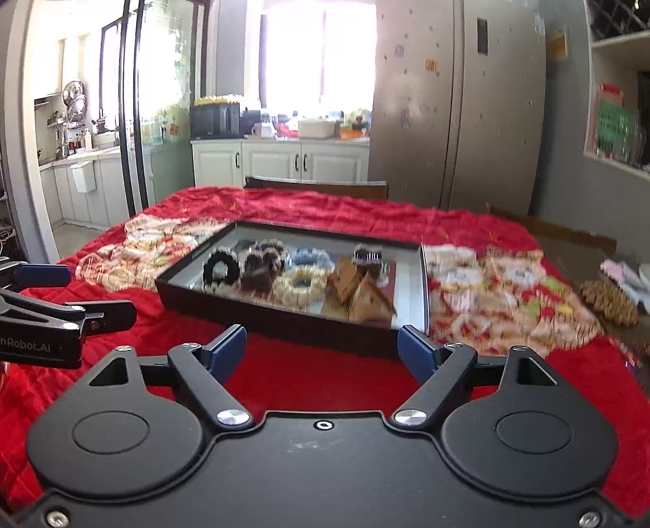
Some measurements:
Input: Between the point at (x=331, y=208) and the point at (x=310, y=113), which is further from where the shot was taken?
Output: the point at (x=310, y=113)
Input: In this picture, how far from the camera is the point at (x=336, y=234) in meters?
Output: around 0.48 meters
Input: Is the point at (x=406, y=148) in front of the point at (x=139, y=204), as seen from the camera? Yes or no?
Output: yes
